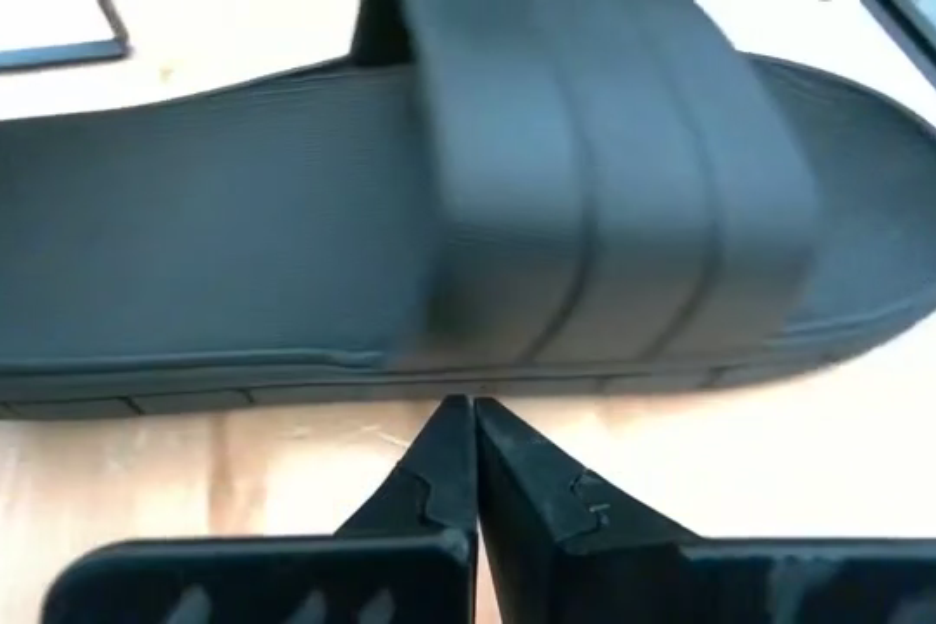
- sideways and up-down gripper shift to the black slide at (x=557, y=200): 0.5 inches to the right, 1.6 inches up
